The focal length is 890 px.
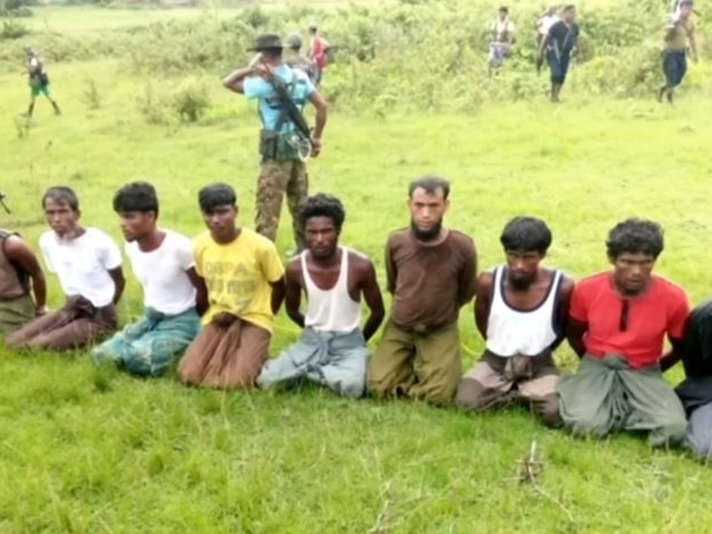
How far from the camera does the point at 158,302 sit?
544cm

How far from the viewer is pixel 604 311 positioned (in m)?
4.46

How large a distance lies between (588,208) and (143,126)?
29.5 feet

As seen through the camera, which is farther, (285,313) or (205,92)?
(205,92)

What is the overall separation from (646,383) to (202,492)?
2.22m

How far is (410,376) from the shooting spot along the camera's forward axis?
4943 mm

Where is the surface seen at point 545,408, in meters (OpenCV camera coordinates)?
(0.96, 0.72, 4.50)

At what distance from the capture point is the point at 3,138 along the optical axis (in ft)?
48.6

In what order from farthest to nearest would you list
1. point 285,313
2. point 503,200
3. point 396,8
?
point 396,8 > point 503,200 > point 285,313

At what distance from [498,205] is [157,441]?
5312 mm

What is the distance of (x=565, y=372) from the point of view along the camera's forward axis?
5.15m

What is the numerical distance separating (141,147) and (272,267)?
28.5 ft

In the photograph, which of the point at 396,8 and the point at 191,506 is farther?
the point at 396,8

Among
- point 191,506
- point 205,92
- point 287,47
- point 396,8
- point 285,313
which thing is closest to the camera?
point 191,506

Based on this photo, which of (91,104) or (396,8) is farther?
(396,8)

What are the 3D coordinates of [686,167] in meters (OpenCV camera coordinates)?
(3.77, -1.14, 10.21)

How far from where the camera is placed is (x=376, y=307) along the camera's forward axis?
5139 millimetres

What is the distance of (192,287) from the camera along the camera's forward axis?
5.49 metres

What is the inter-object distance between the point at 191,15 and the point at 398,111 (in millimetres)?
27474

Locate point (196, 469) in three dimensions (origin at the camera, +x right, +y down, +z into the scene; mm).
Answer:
(-730, 929, 4060)

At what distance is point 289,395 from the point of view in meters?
4.91

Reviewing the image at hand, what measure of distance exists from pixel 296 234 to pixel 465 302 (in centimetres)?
268

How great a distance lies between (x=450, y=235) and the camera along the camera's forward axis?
15.9ft
